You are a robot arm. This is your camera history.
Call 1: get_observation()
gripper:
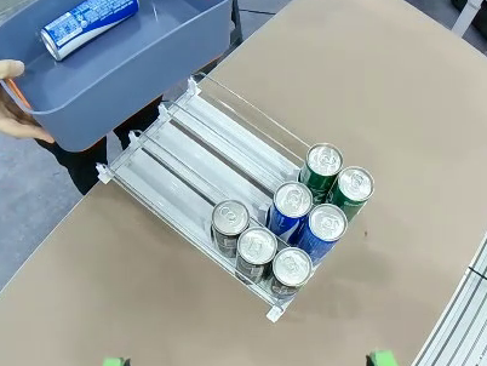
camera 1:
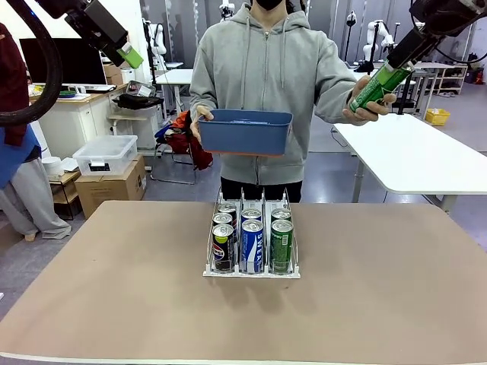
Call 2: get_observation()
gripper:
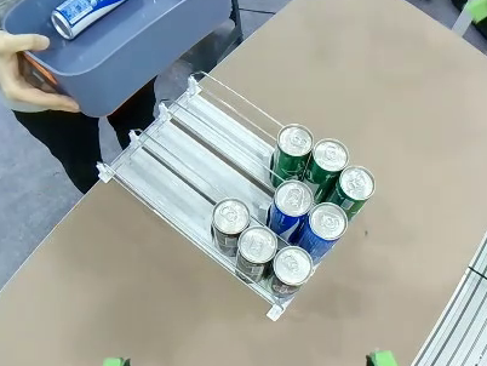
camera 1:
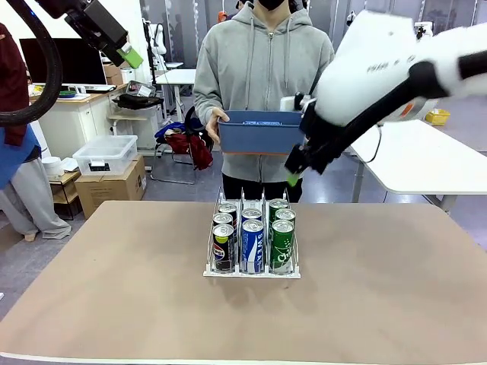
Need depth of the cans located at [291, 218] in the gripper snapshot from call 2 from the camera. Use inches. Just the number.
22.1
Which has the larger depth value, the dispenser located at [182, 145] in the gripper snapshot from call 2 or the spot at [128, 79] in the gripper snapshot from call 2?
dispenser located at [182, 145] in the gripper snapshot from call 2
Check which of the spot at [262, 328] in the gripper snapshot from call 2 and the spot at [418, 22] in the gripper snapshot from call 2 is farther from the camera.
spot at [418, 22] in the gripper snapshot from call 2
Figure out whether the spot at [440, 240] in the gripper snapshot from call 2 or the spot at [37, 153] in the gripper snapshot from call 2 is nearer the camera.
spot at [440, 240] in the gripper snapshot from call 2
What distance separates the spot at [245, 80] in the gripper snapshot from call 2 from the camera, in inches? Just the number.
32.1
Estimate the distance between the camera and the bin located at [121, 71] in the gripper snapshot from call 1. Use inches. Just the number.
17.9
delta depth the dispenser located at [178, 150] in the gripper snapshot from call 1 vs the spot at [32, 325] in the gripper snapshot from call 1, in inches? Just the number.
5.0
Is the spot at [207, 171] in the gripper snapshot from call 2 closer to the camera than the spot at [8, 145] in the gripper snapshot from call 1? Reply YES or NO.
YES
